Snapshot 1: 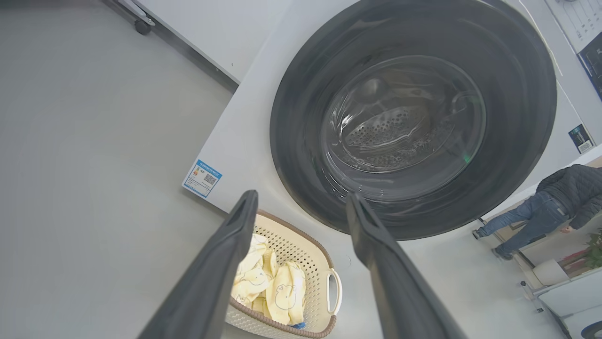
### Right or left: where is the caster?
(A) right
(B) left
B

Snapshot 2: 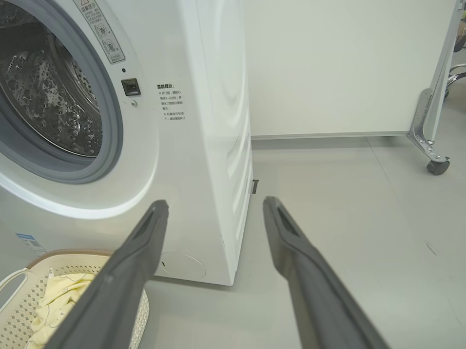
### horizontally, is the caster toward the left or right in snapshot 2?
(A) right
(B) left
A

